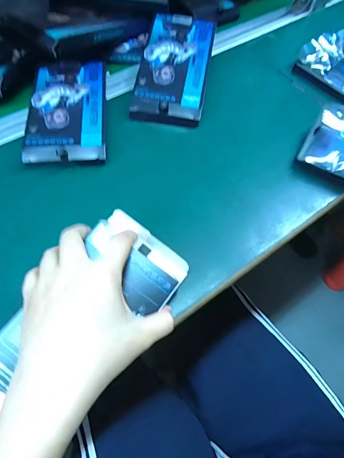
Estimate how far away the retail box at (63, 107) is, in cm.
38.8
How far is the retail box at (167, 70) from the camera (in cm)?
41.8
